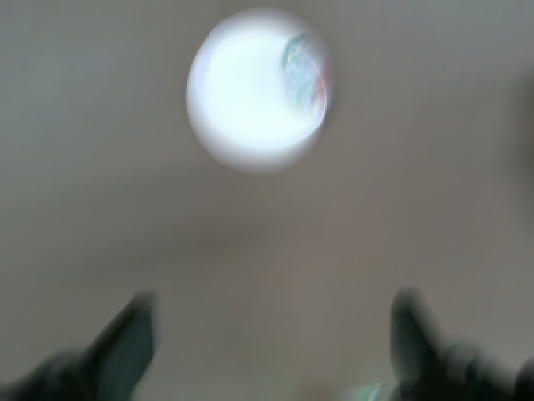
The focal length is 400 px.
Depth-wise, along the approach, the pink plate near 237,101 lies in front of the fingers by 39.5 cm.
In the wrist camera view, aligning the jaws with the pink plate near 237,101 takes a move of 7.7 cm left and 10.3 cm up.
